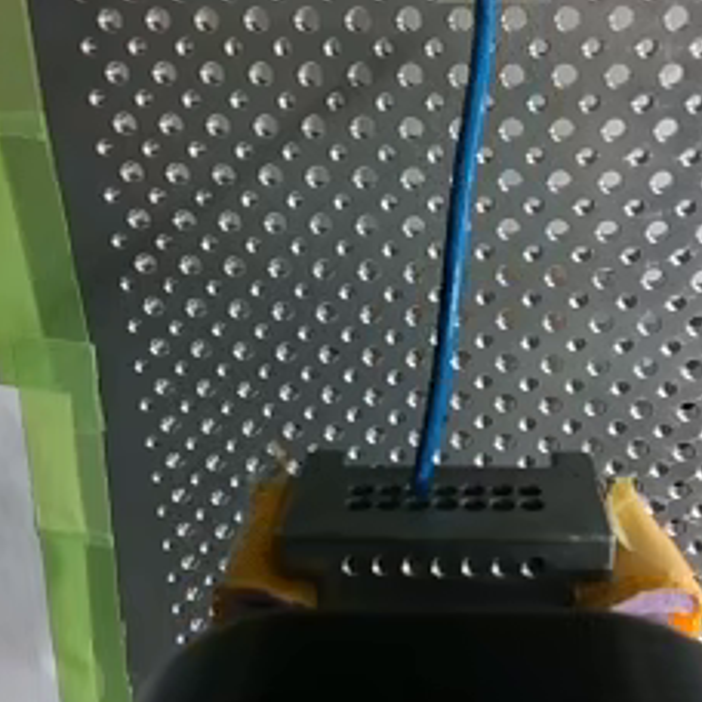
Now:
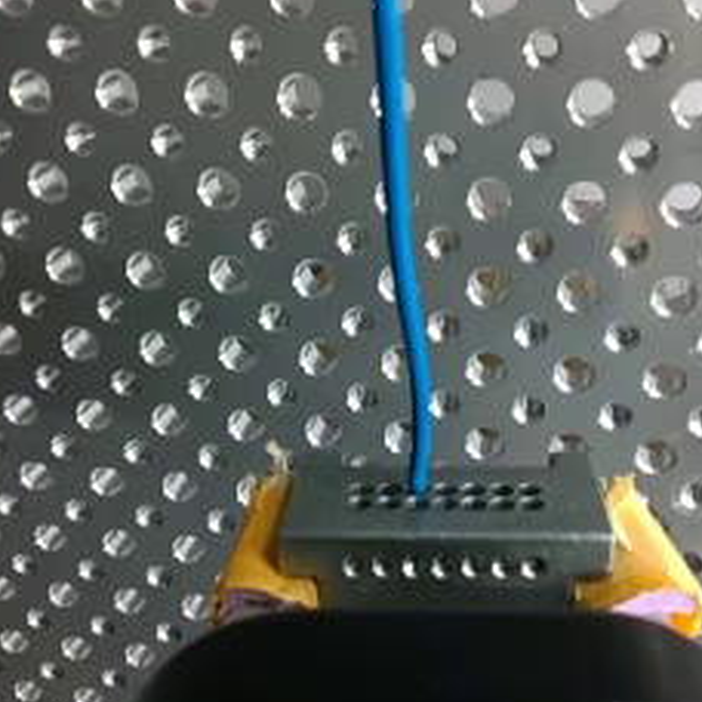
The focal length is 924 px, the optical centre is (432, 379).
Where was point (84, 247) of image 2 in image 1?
[298, 343]
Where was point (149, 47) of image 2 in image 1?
[342, 249]
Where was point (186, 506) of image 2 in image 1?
hidden
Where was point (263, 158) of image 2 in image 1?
[395, 300]
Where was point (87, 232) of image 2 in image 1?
[300, 335]
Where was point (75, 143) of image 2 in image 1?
[298, 292]
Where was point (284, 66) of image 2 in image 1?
[409, 259]
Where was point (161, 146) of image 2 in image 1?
[343, 294]
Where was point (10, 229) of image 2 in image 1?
[258, 334]
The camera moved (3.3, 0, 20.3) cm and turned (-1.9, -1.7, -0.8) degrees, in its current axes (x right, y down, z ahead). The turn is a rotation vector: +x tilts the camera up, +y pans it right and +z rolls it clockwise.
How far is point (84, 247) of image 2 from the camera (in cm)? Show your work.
In image 1: (298, 343)
Lens distortion: small
Without the rotation = (298, 343) rotated by (1.9, 1.7, 0.8) degrees = (326, 311)
Shift in x = 326 - 84 = 242 px
Pixels from centre = 326 - 432 = -106 px
Depth = (focal length × move right - pixels from centre × move ahead) / shift = (924 × 3.3 - (-106) × 20.3) / 242 = (3049.2 - (-2151.8)) / 242 = 5201 / 242 = 21.5 cm
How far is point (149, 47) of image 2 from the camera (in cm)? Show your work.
In image 1: (342, 249)
Lens distortion: small
Without the rotation = (342, 249) rotated by (1.9, 1.7, 0.8) degrees = (371, 217)
Shift in x = 371 - 149 = 222 px
Pixels from centre = 371 - 432 = -61 px
Depth = (focal length × move right - pixels from centre × move ahead) / shift = (924 × 3.3 - (-61) × 20.3) / 222 = (3049.2 - (-1238.3)) / 222 = 4287.5 / 222 = 19.3 cm
